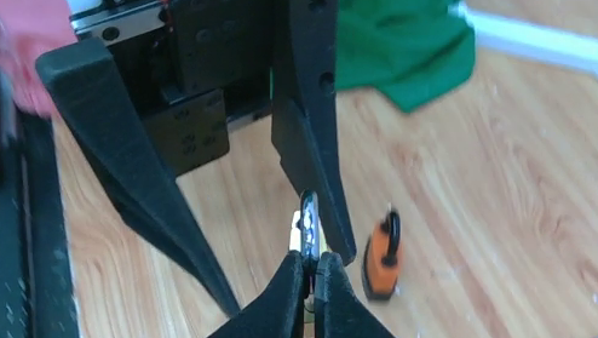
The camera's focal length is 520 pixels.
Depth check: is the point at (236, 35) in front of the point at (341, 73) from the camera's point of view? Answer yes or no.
yes
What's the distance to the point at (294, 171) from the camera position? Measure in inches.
roughly 9.8 inches
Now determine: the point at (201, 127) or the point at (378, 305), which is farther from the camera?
the point at (378, 305)
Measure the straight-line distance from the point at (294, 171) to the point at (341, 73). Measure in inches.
roughly 10.2 inches
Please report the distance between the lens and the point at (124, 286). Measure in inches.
roughly 14.2 inches
